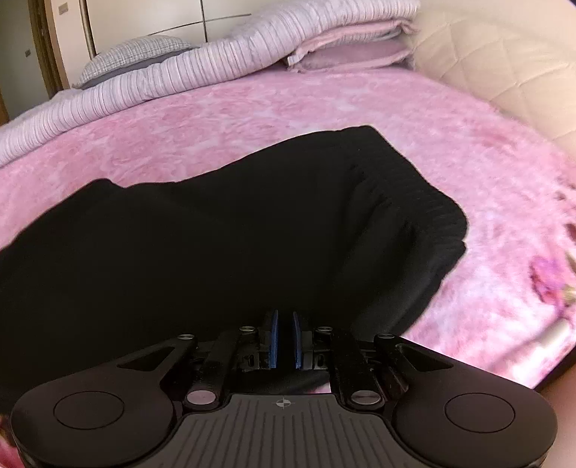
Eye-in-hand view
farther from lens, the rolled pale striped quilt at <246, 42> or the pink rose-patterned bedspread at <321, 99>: the rolled pale striped quilt
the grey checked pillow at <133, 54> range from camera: 660 mm
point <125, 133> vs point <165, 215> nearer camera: point <165, 215>
